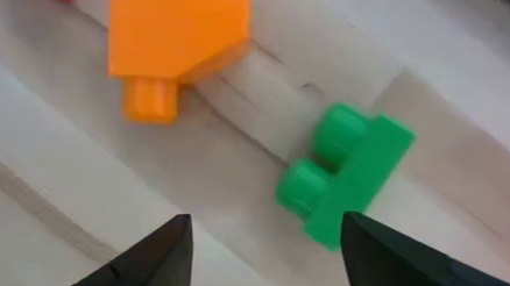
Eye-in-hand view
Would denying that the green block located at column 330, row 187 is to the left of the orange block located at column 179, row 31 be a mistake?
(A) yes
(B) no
(B)

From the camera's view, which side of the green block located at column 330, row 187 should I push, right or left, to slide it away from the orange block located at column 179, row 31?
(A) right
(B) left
(B)

